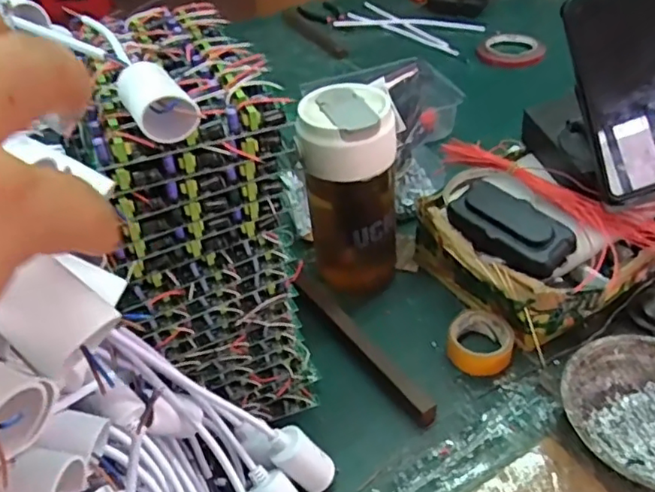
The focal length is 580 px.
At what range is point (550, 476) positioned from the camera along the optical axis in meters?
0.416

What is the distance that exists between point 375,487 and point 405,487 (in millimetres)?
22

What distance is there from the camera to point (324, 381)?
0.491m

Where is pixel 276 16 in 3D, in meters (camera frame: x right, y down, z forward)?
(-0.104, -0.468, 1.192)

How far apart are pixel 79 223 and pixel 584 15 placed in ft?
1.385

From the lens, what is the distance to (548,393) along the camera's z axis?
1.532ft

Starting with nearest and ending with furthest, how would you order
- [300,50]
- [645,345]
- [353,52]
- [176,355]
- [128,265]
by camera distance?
1. [128,265]
2. [176,355]
3. [645,345]
4. [353,52]
5. [300,50]

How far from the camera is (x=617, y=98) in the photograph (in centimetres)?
46.3

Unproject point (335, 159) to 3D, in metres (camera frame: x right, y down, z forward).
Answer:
(0.006, -0.069, 0.469)

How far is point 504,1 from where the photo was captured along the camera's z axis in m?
1.177

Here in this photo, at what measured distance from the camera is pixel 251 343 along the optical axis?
42.1 cm

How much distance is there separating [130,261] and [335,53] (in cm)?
71.8

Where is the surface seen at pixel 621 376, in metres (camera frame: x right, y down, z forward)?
(0.234, 0.104, 0.465)

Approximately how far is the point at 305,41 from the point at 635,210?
76.4 cm

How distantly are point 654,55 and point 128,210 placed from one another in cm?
41.7

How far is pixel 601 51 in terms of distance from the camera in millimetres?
448

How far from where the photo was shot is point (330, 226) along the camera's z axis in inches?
21.04

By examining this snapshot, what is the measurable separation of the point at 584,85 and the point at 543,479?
298mm

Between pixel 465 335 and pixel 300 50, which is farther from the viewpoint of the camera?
pixel 300 50

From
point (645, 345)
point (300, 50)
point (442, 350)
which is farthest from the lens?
point (300, 50)

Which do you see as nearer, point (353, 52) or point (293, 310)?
point (293, 310)

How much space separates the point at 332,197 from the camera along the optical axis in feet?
1.687

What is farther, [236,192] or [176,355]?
[176,355]
